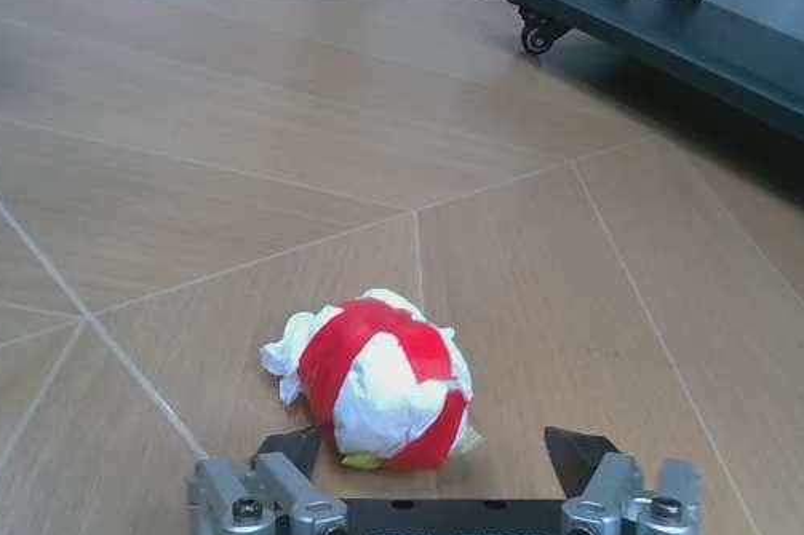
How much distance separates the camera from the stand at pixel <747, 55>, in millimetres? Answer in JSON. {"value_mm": 659}
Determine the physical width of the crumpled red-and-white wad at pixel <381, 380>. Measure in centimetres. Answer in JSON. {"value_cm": 7.4}
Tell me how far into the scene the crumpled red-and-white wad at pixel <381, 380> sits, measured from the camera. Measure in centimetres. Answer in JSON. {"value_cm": 21.1}
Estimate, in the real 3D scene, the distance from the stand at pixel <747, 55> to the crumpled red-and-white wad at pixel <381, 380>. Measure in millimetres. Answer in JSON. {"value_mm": 650}
